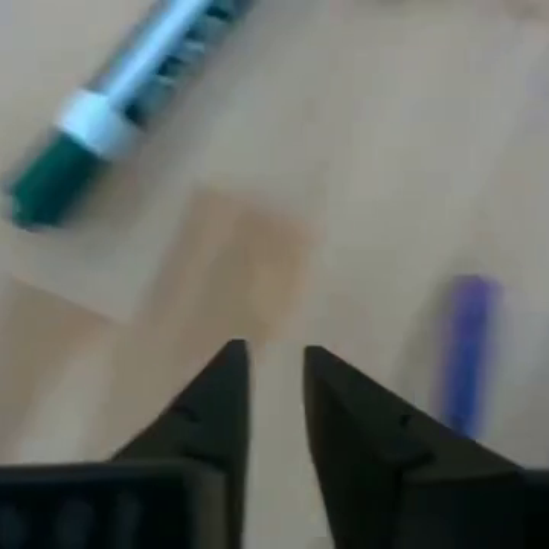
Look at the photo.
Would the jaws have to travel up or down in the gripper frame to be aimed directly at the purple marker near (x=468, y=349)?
down

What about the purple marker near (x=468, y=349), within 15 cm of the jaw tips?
yes

